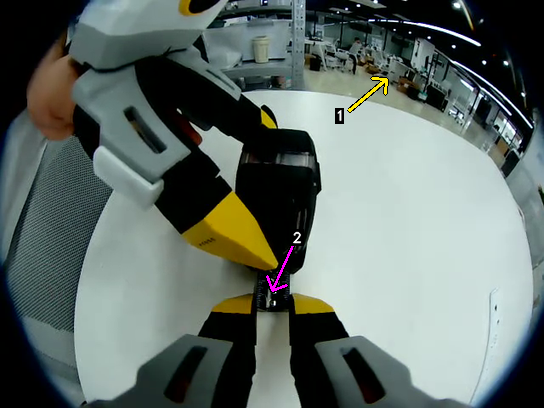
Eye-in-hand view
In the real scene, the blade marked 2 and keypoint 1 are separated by 5170 millimeters, point to point.
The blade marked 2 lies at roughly 112 millimeters from the camera.
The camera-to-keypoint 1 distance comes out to 2959 millimeters.
